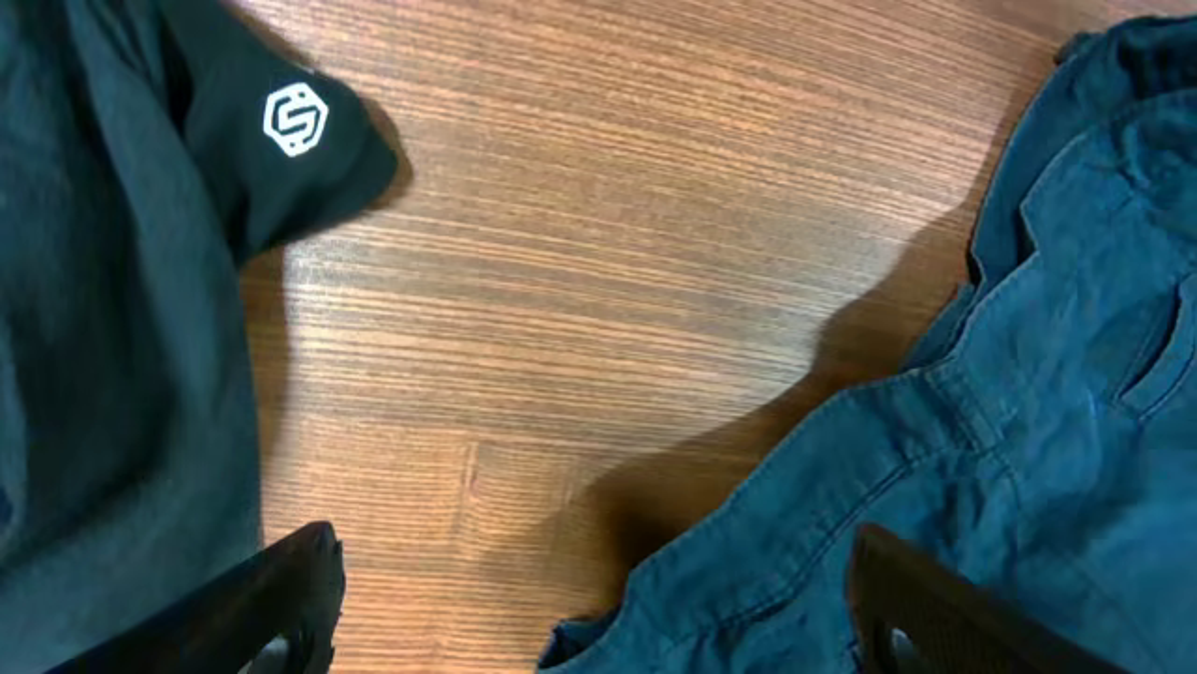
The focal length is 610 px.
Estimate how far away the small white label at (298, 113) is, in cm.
17.3
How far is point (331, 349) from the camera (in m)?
0.195
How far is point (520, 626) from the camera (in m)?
0.219
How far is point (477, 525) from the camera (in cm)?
21.2
